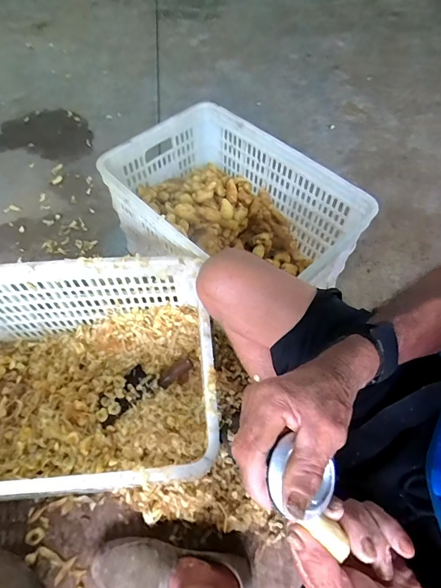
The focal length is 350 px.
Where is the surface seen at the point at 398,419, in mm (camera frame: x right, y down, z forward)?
(193, 136, 383)

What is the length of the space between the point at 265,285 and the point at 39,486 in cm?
38.9

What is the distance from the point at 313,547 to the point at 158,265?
1.589ft

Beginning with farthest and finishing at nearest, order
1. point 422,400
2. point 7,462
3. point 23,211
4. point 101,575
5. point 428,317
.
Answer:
point 23,211
point 7,462
point 101,575
point 422,400
point 428,317

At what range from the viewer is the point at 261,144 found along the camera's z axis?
2.795ft

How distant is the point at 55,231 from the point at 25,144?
1.554 feet

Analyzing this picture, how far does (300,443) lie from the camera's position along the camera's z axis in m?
0.259

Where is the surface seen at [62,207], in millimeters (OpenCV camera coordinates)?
(-493, -271, 1107)

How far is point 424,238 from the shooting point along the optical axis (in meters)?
1.048

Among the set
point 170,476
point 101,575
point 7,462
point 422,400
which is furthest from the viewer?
point 7,462

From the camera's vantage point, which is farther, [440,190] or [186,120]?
[440,190]

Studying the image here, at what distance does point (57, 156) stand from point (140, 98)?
1.459 ft

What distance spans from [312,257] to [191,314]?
0.402 metres

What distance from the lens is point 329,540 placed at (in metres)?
0.276

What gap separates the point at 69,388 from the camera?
74.5 cm

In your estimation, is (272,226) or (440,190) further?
(440,190)

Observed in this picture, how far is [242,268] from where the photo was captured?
48.8cm

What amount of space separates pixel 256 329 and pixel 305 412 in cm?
23.4

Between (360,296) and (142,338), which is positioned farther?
(360,296)

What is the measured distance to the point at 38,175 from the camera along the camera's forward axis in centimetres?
119.5

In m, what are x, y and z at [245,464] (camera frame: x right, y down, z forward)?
(0.018, 0.122, 0.252)

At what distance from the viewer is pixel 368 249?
1.021 metres

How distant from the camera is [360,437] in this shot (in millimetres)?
394
